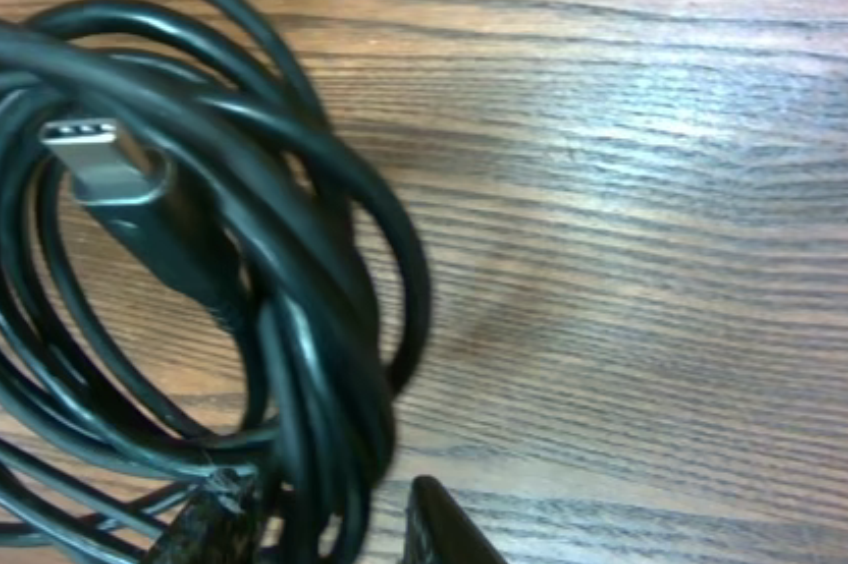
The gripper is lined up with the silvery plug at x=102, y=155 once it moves 2.7 cm left and 5.1 cm up.
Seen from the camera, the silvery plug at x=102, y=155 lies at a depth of 7.6 cm.
